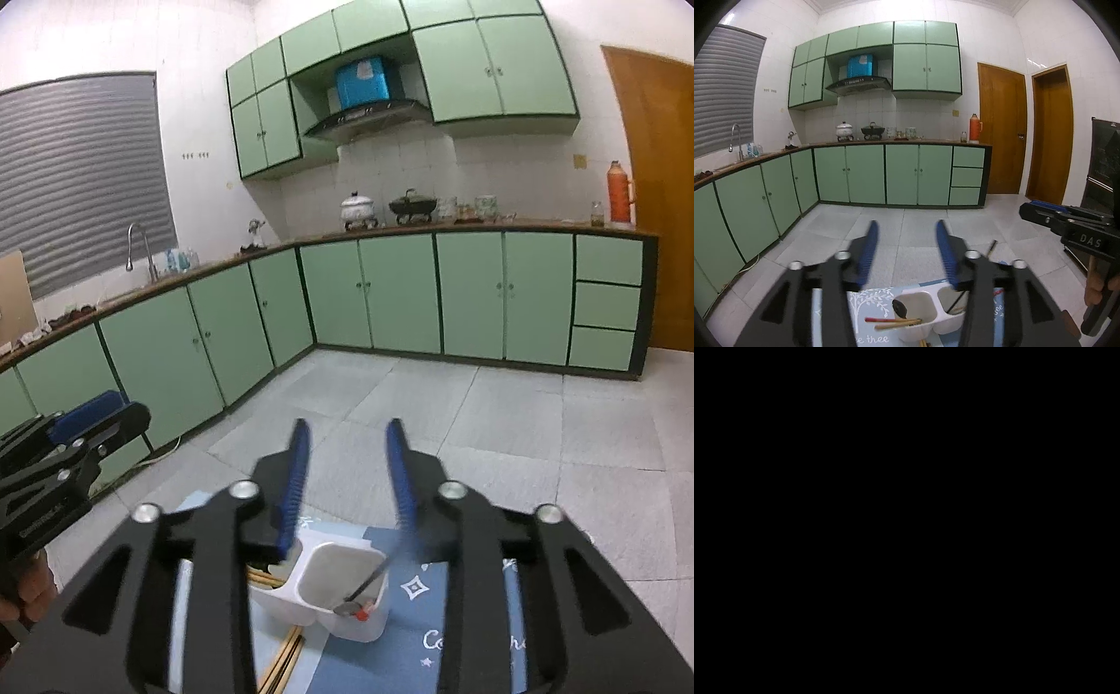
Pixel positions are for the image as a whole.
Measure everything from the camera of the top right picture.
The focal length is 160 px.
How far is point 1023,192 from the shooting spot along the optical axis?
2.262 m

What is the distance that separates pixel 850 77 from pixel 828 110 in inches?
26.96

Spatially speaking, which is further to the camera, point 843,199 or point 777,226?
point 843,199

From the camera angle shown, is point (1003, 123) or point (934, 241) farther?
point (1003, 123)

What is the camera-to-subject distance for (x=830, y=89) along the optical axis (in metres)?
1.659

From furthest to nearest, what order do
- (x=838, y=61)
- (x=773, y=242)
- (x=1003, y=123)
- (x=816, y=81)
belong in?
(x=1003, y=123) → (x=838, y=61) → (x=816, y=81) → (x=773, y=242)

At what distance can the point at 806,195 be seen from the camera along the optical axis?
167.3 cm

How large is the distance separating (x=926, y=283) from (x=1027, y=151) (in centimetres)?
264.2

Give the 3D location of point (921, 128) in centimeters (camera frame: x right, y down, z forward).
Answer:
(20.2, -72.3, 213.8)

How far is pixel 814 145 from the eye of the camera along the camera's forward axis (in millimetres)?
1744

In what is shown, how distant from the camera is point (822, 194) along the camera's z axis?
6.379 feet

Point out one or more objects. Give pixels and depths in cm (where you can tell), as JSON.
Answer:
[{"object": "dark spoon", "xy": [899, 307], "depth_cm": 21.9}, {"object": "red-tipped chopstick", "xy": [891, 320]}, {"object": "blue printed mat", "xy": [864, 318]}, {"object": "white two-compartment holder", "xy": [935, 311], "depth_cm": 20.6}]

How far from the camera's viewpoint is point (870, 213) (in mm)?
1793

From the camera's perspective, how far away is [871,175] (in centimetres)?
181.9

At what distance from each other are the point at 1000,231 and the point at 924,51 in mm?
2116

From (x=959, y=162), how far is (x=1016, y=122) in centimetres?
135.3

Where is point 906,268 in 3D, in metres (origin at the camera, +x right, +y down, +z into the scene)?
(-0.006, 0.608, 1.042)

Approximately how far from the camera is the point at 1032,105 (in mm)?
1794
